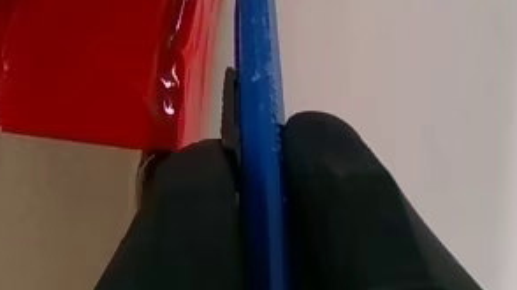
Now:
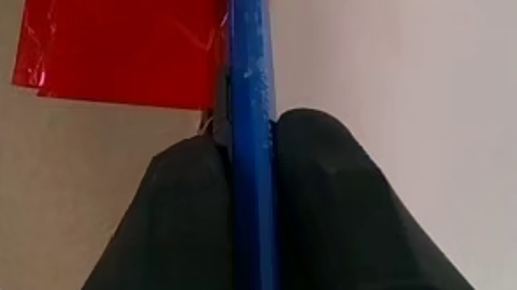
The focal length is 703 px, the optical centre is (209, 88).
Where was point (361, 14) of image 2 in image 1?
[300, 55]
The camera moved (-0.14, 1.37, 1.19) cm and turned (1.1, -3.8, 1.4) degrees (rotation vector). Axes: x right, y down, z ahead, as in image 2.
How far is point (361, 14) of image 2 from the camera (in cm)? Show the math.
In image 1: (300, 55)
Lens distortion: small
Corrected for the turn = (300, 55) rotated by (-1.1, 3.8, -1.4) degrees = (347, 65)
Disparity in y = 65 - 14 = 51 px
Pixels from centre = 65 - 88 = -23 px
Depth = (focal length * move down - pixels from centre * move ahead) / disparity = (703 * 1.37 - (-23) * 1.19) / 51 = (963.11 - (-27.37)) / 51 = 990.48 / 51 = 19.4 cm
